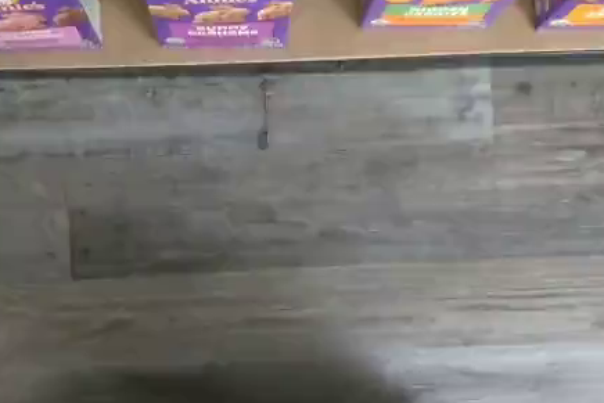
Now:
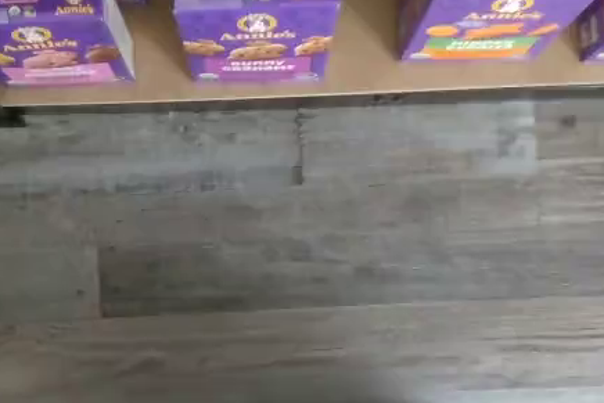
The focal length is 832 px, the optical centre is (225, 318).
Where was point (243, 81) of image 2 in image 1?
[208, 45]
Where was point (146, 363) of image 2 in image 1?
[115, 323]
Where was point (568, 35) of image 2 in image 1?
[522, 2]
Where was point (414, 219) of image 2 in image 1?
[375, 183]
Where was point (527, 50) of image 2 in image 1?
[481, 17]
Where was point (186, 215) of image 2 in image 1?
[154, 179]
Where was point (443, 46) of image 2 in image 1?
[402, 12]
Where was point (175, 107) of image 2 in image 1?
[143, 72]
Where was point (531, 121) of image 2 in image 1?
[487, 87]
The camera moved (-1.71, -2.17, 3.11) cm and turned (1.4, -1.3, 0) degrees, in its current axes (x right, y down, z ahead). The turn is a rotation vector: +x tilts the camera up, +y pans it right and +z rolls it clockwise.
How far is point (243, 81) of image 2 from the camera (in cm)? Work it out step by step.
Same point in image 1: (208, 45)
Lens distortion: small
With the camera's turn undone = (208, 45) rotated by (-1.4, 1.3, 0) degrees = (227, 67)
Disparity in x = 227 − 243 = -16 px
Pixels from centre = 227 − 225 = 2 px
Depth = (focal length × move right − pixels from centre × move ahead) ÷ disparity = (832 × (-1.71) − 2 × 3.11) ÷ (-16) = (-1422.72 − 6.22) ÷ (-16) = -1428.94 ÷ (-16) = 89.3 cm
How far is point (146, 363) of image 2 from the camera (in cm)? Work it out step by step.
Same point in image 1: (115, 323)
Lens distortion: small
With the camera's turn undone = (115, 323) rotated by (-1.4, 1.3, 0) degrees = (134, 343)
Disparity in y = 343 − 363 = -20 px
Pixels from centre = 343 − 318 = 25 px
Depth = (focal length × move down − pixels from centre × move ahead) ÷ disparity = (832 × (-2.17) − 25 × 3.11) ÷ (-20) = (-1805.44 − 77.75) ÷ (-20) = -1883.19 ÷ (-20) = 94.2 cm
